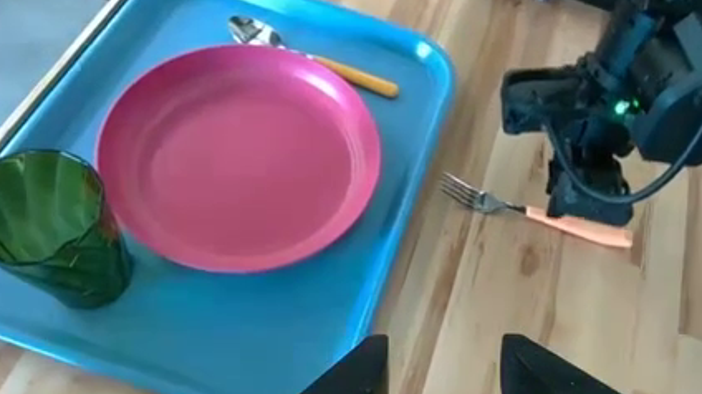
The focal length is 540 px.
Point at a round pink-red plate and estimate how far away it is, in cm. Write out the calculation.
Pixel: (239, 141)
Edges: (96, 158), (379, 158)
Size in pixels = 379 - 96 = 283 px
True size ≈ 24.9 cm
Depth = focal length * true size / size in pixels = 540 * 24.9 / 283 = 47.5 cm
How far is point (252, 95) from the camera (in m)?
0.55
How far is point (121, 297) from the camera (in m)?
0.45
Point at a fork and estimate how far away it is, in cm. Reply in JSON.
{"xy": [477, 199], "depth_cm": 54.9}
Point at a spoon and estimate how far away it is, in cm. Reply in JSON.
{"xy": [250, 30], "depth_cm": 57.0}
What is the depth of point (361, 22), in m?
0.60
